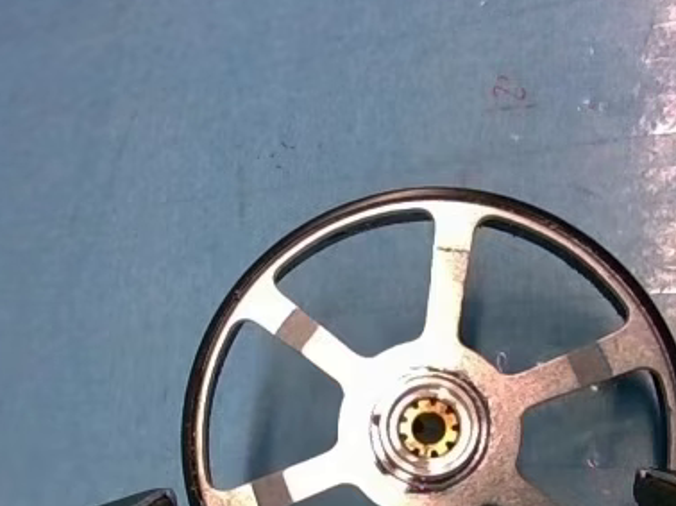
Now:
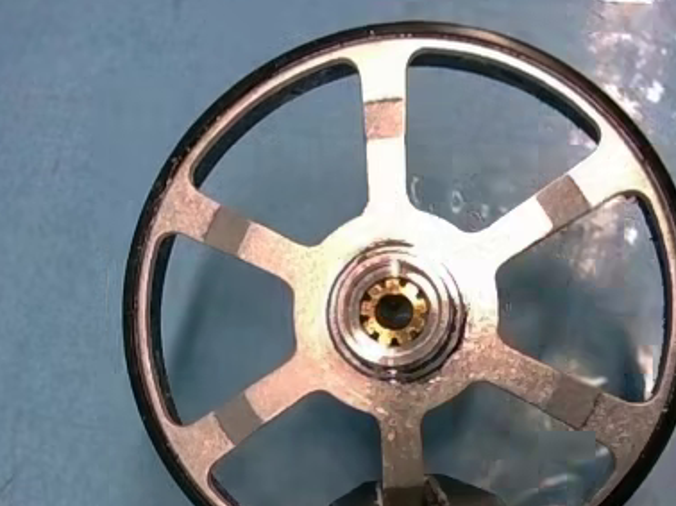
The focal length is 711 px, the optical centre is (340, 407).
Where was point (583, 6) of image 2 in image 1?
[633, 144]
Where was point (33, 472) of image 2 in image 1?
out of view
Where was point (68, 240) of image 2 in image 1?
hidden
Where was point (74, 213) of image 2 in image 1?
hidden
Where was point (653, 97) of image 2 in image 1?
out of view
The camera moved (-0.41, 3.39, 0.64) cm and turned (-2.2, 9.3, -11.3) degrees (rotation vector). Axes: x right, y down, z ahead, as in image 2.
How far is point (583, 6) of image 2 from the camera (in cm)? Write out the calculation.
Same point in image 1: (633, 144)
Lens distortion: too large to triangulate
Depth ≈ 14.4 cm
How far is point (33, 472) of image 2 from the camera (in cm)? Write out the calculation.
Same point in image 1: out of view, so can't triangulate
Depth ≈ 14.1 cm
